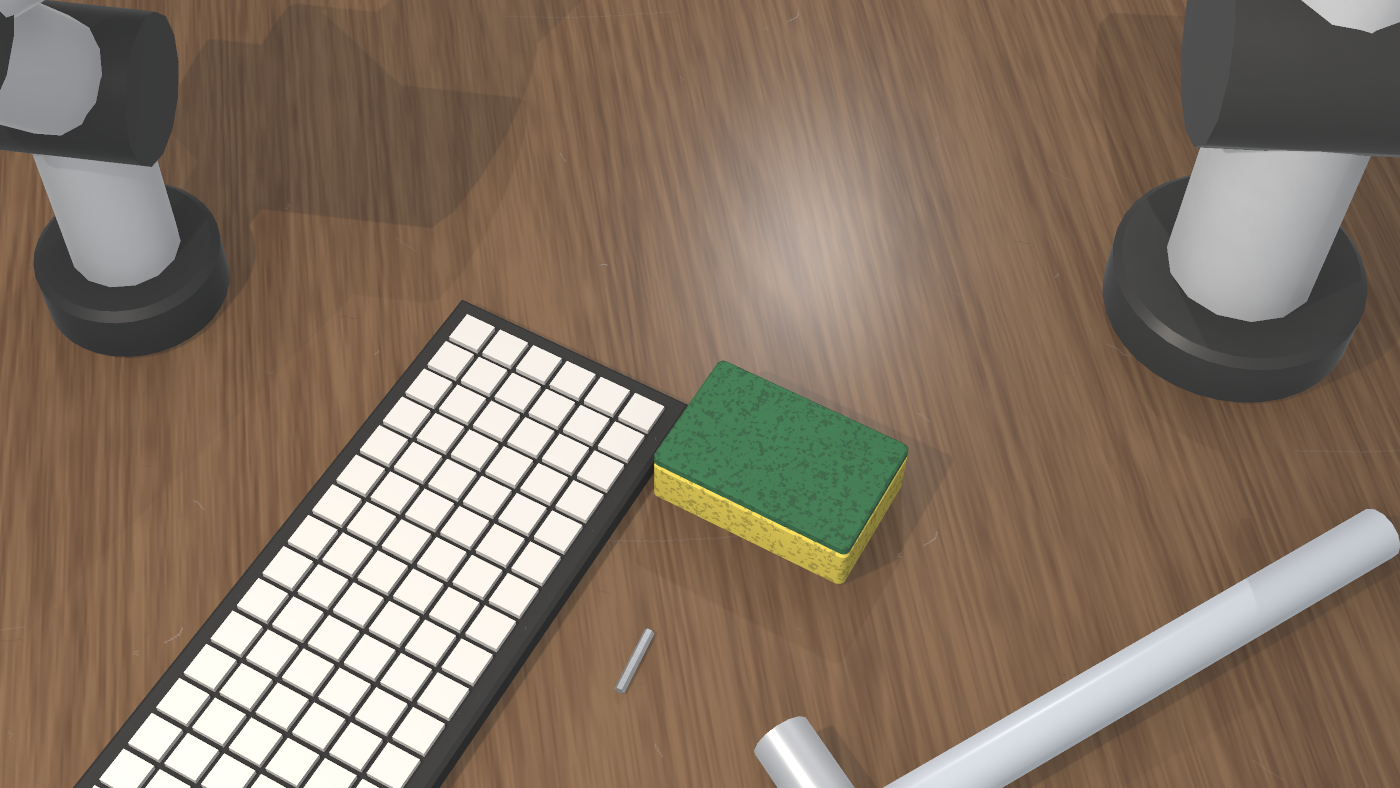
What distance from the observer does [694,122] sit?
1.073 metres

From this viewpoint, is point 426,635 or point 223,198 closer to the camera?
point 426,635

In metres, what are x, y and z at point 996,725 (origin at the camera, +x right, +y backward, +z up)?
(0.126, -0.847, -0.141)

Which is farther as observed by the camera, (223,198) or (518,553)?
(223,198)

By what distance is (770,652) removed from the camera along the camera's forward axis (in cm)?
88.8

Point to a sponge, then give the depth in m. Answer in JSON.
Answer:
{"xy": [780, 471], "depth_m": 0.904}

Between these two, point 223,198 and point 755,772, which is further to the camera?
point 223,198

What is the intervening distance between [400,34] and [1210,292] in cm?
46.5

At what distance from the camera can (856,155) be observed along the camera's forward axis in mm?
1062

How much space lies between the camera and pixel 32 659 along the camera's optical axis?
34.57 inches

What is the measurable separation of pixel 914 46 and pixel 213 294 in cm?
41.0

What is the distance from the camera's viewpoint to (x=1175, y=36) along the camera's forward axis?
1120 millimetres

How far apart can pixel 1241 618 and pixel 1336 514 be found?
0.097 metres

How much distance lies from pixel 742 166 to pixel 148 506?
354 mm

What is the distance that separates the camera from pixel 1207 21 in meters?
0.858

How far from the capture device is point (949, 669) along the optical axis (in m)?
0.886

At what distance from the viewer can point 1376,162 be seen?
42.04 inches

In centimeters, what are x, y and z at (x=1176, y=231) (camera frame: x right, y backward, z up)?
(23.2, -96.6, 7.9)
